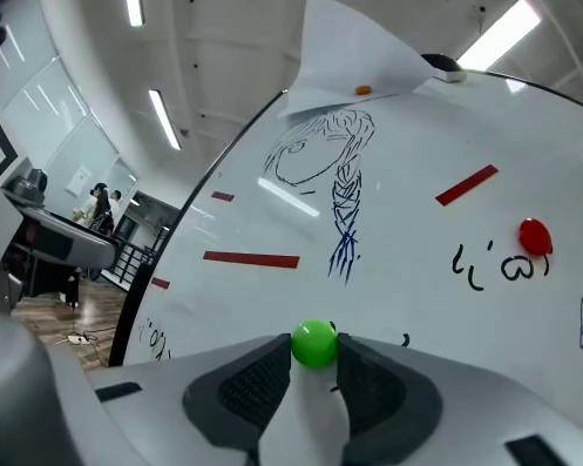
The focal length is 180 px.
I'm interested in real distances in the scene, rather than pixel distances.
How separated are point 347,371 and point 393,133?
236 mm

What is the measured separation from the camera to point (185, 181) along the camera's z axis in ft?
12.40

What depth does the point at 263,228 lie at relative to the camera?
0.18 m

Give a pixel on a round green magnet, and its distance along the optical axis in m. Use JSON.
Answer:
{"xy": [313, 344], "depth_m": 0.098}

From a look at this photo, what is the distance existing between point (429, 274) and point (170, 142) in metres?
3.86

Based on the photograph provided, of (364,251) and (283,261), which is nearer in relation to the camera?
(364,251)

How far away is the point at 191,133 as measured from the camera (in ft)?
8.19

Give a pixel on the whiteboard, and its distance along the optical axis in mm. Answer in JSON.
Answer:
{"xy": [434, 284], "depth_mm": 87}

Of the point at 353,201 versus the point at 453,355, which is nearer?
the point at 453,355

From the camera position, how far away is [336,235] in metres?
0.14

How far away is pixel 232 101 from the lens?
264.9 cm

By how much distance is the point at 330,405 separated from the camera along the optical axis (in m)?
0.08

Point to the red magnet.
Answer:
(533, 235)

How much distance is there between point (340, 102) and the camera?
27.0 centimetres

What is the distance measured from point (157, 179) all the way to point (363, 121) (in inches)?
186.52

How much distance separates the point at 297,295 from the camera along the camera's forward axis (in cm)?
12.7

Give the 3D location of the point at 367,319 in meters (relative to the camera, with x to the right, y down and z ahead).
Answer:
(0.047, 0.054, 0.096)

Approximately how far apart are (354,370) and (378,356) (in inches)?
0.68

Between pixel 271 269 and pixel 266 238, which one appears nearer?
pixel 271 269

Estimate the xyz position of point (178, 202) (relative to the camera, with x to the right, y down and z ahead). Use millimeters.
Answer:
(-2562, -711, 3771)
